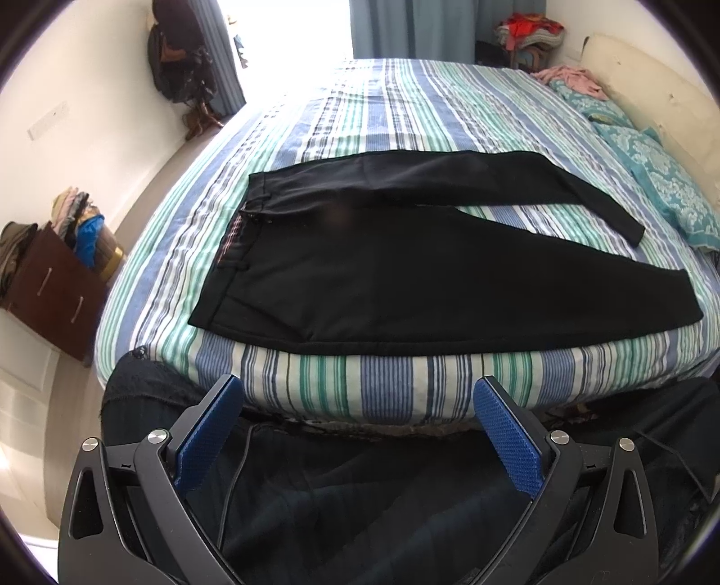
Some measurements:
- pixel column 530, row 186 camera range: 42 cm
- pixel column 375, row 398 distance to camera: 26 cm
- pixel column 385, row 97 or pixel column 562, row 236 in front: Pixel column 562, row 236
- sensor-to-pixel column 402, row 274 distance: 31 cm
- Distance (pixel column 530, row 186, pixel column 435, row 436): 47 cm
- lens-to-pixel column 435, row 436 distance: 29 cm
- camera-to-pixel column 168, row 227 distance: 45 cm
